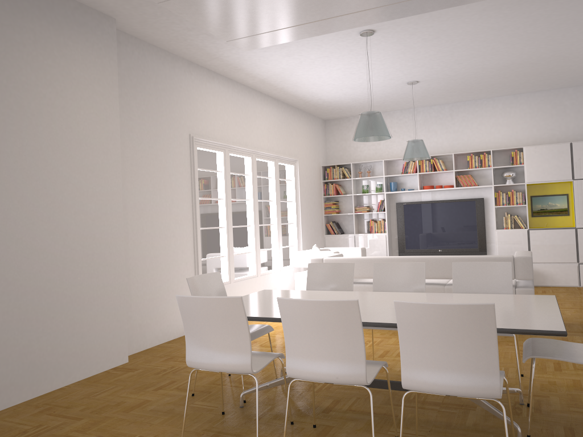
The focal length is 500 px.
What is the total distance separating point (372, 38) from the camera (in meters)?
6.08

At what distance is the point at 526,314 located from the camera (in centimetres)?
303

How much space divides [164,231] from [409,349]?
4020 millimetres

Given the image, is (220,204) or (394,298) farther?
(220,204)

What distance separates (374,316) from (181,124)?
13.4 feet

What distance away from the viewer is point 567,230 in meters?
8.67

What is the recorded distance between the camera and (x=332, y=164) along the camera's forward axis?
10.5 meters

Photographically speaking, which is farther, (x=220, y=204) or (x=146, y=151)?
(x=220, y=204)

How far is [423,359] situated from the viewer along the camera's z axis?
253 cm

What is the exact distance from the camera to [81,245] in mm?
4629

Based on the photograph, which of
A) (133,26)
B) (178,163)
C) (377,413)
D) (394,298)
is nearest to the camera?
(377,413)

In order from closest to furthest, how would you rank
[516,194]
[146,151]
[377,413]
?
[377,413]
[146,151]
[516,194]

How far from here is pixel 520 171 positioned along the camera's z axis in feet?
30.4

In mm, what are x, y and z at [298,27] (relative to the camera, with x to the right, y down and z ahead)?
(67, -1847, 5167)

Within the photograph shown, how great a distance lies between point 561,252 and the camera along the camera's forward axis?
8705 millimetres

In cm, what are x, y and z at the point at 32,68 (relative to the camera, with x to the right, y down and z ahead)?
(-219, -118, 427)

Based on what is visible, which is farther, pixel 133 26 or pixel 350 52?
pixel 350 52

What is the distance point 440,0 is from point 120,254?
393 cm

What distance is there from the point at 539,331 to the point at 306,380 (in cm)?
128

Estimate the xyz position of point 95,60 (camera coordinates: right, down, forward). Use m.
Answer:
(-1.90, -1.43, 4.90)

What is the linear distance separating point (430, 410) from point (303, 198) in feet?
21.2

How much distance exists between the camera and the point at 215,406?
12.3ft

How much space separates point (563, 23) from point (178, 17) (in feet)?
14.4
